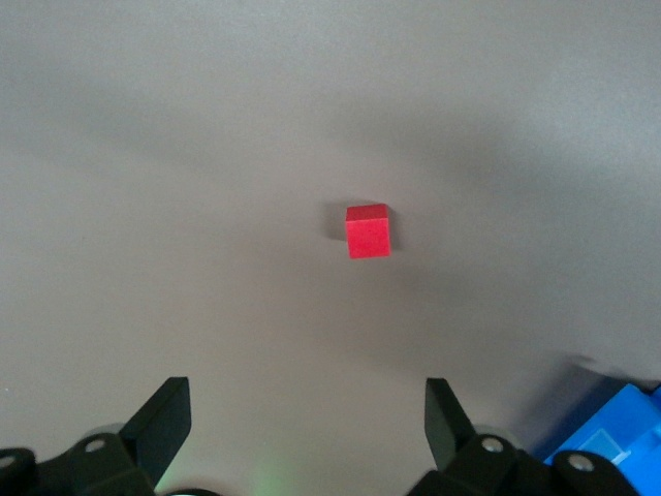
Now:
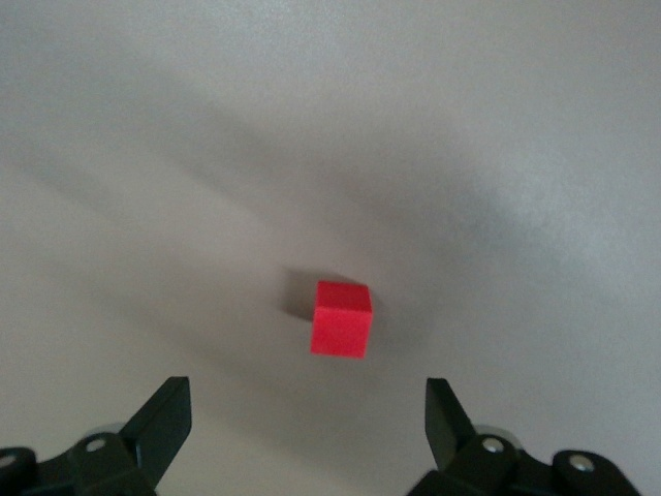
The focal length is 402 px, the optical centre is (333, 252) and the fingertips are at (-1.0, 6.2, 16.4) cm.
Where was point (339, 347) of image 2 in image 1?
[368, 249]
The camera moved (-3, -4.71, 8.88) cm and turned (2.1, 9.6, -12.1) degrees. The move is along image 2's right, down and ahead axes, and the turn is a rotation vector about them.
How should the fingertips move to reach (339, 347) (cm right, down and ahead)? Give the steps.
Same point in image 1: (368, 249)
Lens distortion: small
Corrected for the turn = (368, 249) rotated by (-2.1, -9.6, 12.1) degrees = (299, 264)
Shift in y = 264 - 347 = -83 px
Pixels from centre = 264 - 252 = 12 px
Depth = (focal length · move down - pixels from centre · move ahead) / shift = (402 · (-4.71) - 12 · 8.88) / (-83) = (-1893.42 - 106.56) / (-83) = -1999.98 / (-83) = 24.1 cm
Right of the camera = (x - centre x) · depth / focal length = (339 - 333) · 24.1 / 402 = 0.4 cm
Down from the camera = (y - centre y) · depth / focal length = (347 - 252) · 24.1 / 402 = 5.7 cm
From the fingertips = (right, down, depth) - fingertips = (0.4, 5.7, 24.1) - (-1.0, 6.2, 16.4) = (1.4, -0.5, 7.7) cm
Is that point where the fingertips would close? no
